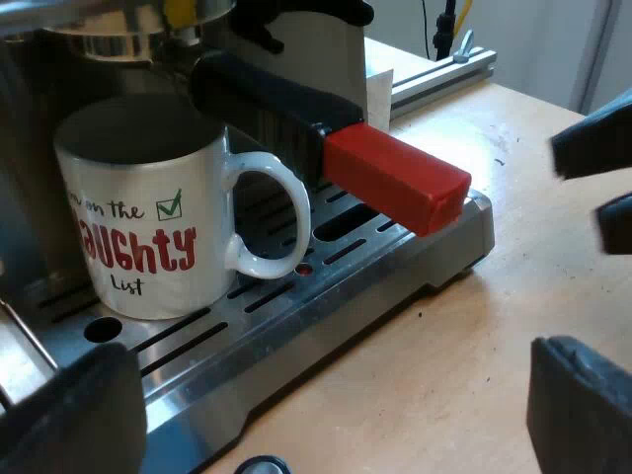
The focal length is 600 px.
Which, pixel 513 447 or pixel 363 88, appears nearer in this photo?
pixel 513 447

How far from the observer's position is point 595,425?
0.303 feet

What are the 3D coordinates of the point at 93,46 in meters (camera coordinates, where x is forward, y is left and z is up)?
(0.235, 0.090, 0.080)

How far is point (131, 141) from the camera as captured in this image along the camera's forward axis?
0.29 m

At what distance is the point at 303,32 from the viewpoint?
0.38m

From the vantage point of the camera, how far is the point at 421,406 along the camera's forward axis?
347mm

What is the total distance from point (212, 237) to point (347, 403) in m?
0.12

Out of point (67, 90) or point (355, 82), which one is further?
point (355, 82)

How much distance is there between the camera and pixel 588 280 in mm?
441

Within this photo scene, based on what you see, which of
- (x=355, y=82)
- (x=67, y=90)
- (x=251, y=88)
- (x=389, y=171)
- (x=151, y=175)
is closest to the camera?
(x=389, y=171)

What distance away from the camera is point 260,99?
8.31 inches

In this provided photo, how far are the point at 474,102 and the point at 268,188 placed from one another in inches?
14.23

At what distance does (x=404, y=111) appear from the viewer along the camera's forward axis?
0.66 metres

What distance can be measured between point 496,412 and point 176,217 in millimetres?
209

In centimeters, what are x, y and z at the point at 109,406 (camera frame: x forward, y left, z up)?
(10.5, 3.7, -2.7)

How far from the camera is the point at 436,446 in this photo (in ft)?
1.07

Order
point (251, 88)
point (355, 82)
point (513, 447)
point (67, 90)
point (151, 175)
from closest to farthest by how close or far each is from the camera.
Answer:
point (251, 88) < point (151, 175) < point (67, 90) < point (513, 447) < point (355, 82)

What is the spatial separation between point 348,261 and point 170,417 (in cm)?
14.1

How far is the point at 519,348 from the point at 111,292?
25.0cm

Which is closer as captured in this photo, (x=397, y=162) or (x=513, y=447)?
(x=397, y=162)

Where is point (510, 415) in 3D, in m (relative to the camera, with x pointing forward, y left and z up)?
(0.344, -0.106, -0.093)

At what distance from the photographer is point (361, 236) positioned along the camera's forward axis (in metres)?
0.38

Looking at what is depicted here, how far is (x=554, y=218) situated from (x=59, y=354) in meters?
0.39
